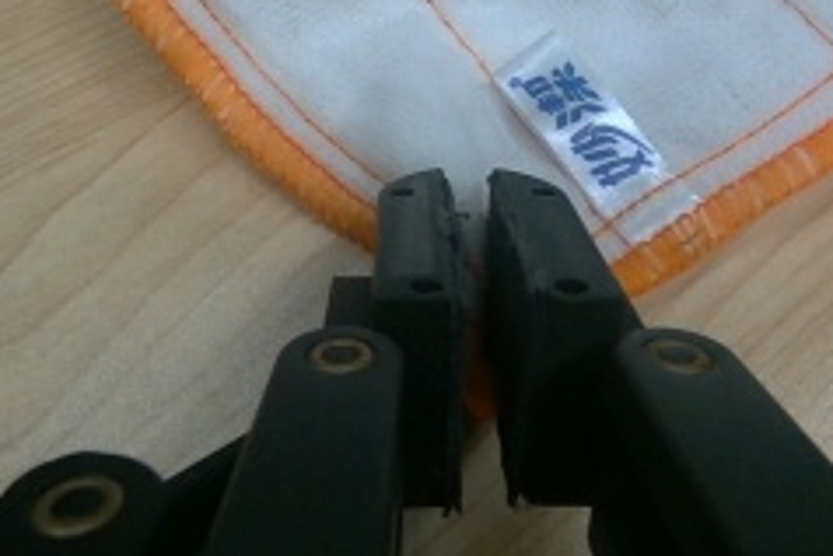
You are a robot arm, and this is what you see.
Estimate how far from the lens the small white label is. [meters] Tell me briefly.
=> About 0.104 m from the camera.
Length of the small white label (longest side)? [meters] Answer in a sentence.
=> I'd put the small white label at 0.027 m.
